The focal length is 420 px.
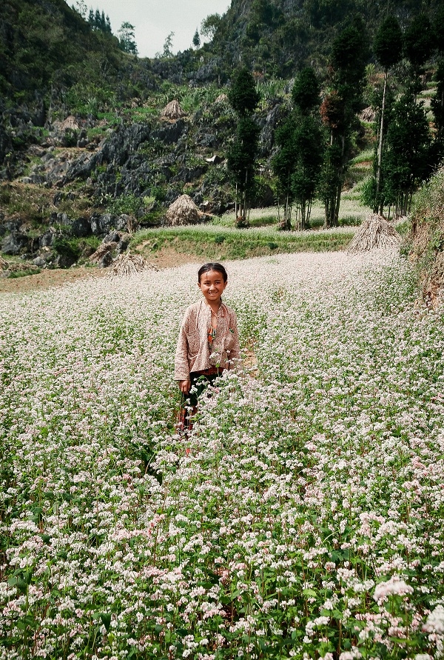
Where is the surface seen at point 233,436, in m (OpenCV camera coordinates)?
(0.12, 1.10, 4.34)

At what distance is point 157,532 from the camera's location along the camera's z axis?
125 inches

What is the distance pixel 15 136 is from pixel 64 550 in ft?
267

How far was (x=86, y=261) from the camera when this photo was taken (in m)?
37.4

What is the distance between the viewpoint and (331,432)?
4.60m

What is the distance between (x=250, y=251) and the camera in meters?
29.9

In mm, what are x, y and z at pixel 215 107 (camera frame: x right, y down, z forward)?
(-1082, -38189, 72500)

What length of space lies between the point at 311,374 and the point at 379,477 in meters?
2.67

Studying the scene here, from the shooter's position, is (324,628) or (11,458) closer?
(324,628)

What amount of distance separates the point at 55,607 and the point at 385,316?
796 cm

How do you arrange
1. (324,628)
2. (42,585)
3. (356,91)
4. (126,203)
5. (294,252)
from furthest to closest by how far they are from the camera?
(126,203)
(356,91)
(294,252)
(42,585)
(324,628)

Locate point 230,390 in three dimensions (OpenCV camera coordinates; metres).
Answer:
(0.11, 0.75, 5.29)

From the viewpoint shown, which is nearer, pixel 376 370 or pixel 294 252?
pixel 376 370

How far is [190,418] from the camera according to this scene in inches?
194

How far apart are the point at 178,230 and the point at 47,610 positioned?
117 feet

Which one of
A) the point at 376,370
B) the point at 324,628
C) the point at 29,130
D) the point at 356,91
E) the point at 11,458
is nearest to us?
the point at 324,628

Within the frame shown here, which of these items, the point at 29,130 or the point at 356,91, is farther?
the point at 29,130

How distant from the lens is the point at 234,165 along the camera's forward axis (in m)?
41.6

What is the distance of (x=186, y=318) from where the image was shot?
541 cm

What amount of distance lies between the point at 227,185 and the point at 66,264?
26377 mm

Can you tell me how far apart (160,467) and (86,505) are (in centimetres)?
79

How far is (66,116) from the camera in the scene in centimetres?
7750

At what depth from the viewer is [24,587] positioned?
2.76 meters
